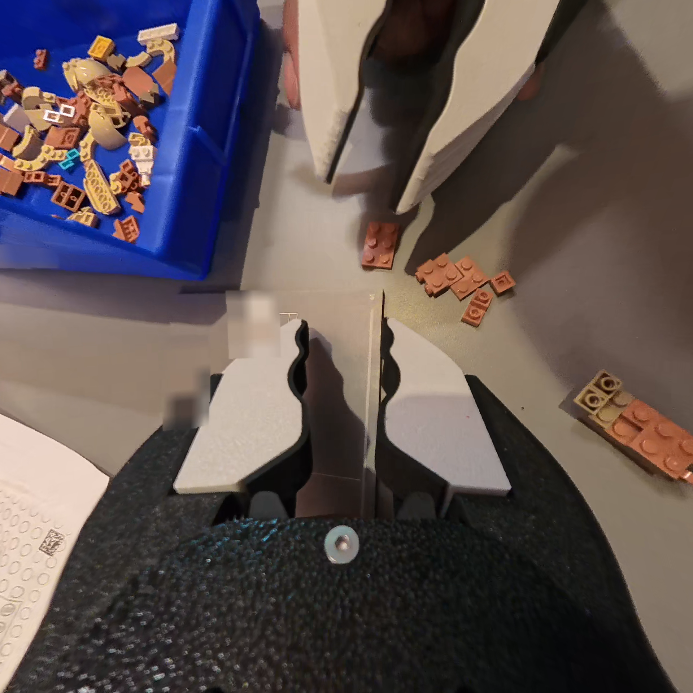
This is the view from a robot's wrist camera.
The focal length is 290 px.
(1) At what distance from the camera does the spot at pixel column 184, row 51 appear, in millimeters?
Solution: 134 millimeters
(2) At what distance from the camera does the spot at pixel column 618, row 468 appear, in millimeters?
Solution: 117 millimeters
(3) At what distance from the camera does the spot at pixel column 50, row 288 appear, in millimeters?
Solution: 206 millimeters
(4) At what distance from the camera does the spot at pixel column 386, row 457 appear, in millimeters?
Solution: 71 millimeters
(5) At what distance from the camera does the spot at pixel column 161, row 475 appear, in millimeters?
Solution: 64 millimeters
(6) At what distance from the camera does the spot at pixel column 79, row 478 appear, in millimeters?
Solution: 173 millimeters
